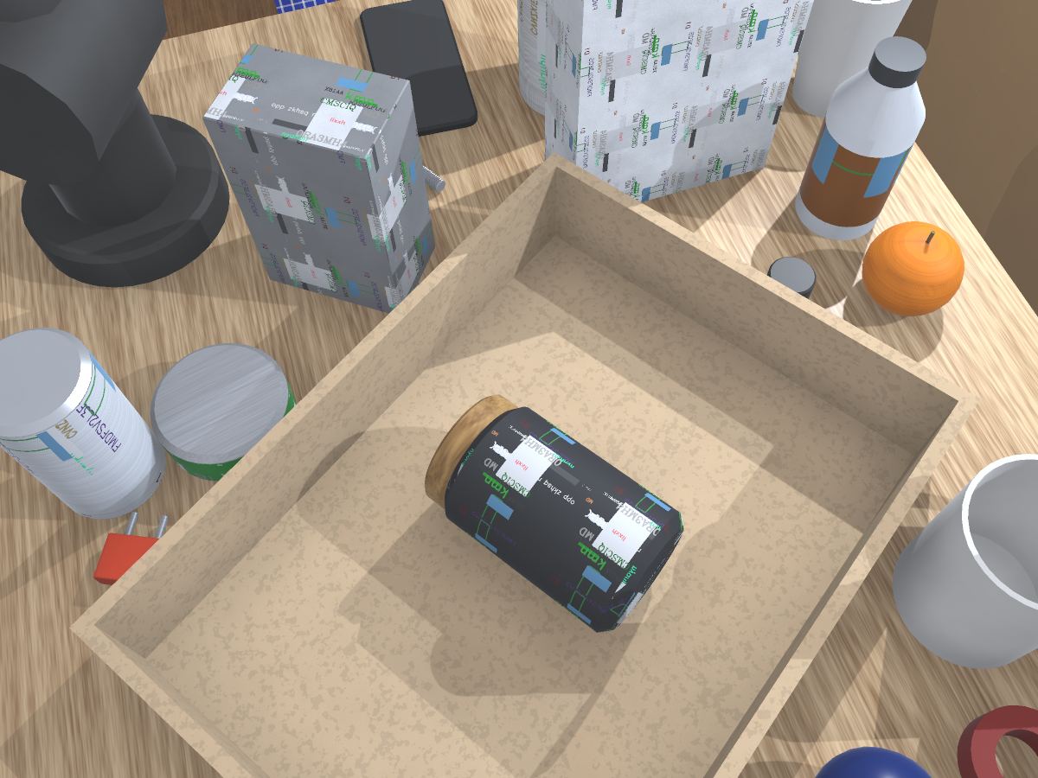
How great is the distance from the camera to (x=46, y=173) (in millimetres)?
585

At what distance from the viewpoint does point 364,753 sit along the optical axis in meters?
0.517

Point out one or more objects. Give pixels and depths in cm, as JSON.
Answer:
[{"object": "phone", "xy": [423, 60], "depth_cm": 76.7}, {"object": "box", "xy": [326, 175], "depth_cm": 54.5}]

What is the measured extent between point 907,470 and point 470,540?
0.261 m

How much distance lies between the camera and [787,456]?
0.598 meters

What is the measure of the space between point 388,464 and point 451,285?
119mm

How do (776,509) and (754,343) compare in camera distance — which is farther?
(754,343)

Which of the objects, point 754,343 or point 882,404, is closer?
point 882,404

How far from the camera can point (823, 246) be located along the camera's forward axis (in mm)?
680

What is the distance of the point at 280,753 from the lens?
51.8 cm

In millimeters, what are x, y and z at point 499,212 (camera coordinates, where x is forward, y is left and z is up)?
(605, 12, 112)

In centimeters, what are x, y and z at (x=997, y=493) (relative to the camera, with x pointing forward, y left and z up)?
(52.1, -26.1, -5.7)

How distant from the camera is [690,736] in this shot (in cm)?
51.8

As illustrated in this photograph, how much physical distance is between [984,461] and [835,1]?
0.320m

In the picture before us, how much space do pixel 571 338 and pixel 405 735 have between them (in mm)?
272

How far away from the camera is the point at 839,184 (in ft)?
2.094

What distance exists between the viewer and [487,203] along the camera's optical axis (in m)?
0.705

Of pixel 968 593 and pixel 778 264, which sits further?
pixel 778 264
